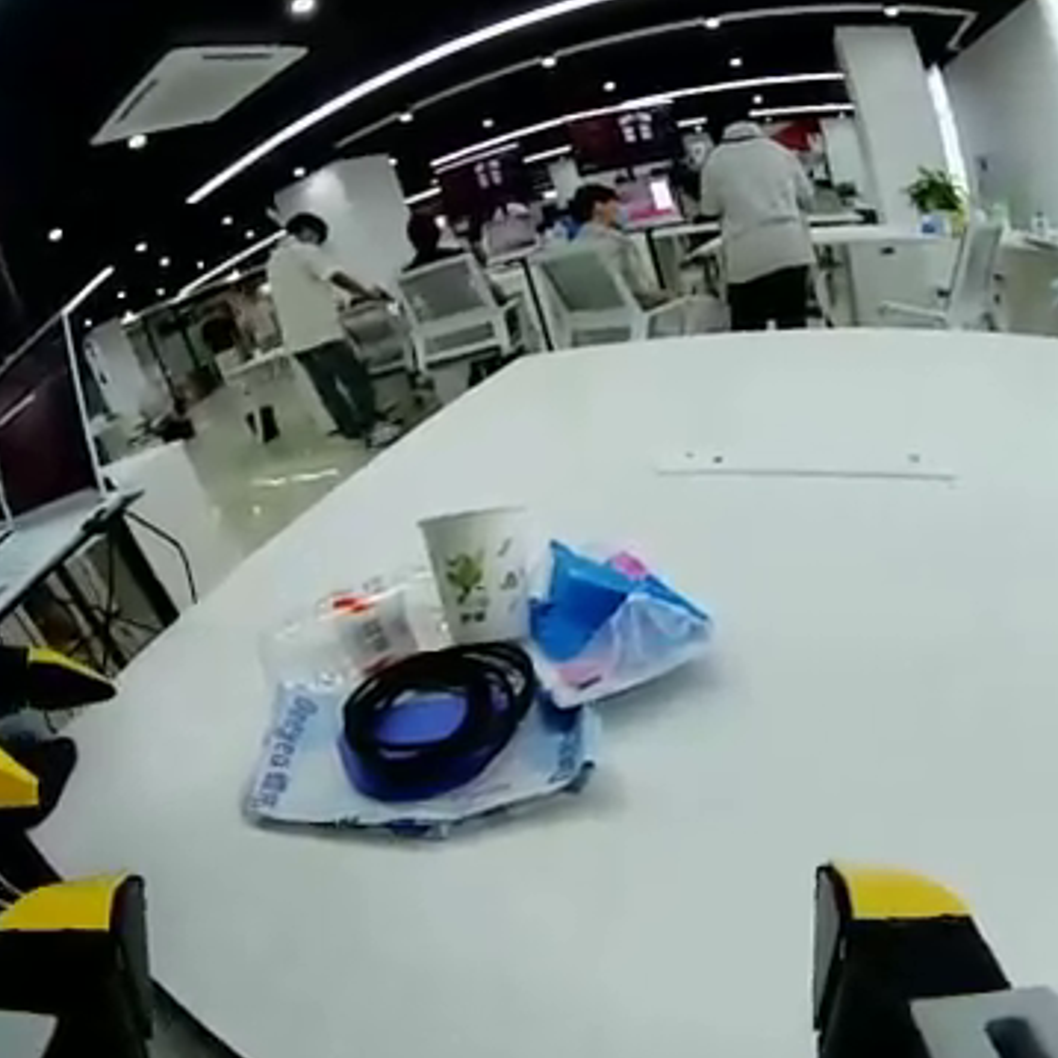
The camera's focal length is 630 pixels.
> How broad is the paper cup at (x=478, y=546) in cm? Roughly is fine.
6
